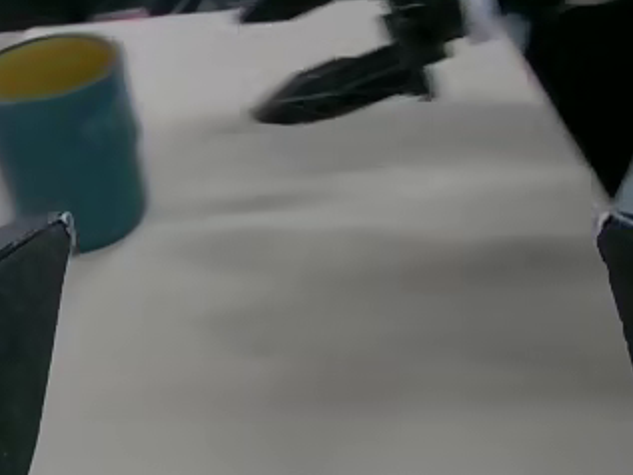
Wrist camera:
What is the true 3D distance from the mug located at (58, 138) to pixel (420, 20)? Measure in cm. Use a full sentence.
A string stretched from the mug located at (58, 138) to pixel (420, 20) would measure 18cm.
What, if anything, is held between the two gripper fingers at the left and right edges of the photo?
Nothing is held between the two fingers.
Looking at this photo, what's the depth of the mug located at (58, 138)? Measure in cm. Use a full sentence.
In camera coordinates, the mug located at (58, 138) has a depth of 36cm.
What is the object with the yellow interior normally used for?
Holding drinks
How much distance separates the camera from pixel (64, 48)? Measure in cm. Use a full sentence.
The z-distance from the camera to pixel (64, 48) is 40cm.
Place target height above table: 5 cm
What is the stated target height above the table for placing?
5 cm
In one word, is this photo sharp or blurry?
Blurry
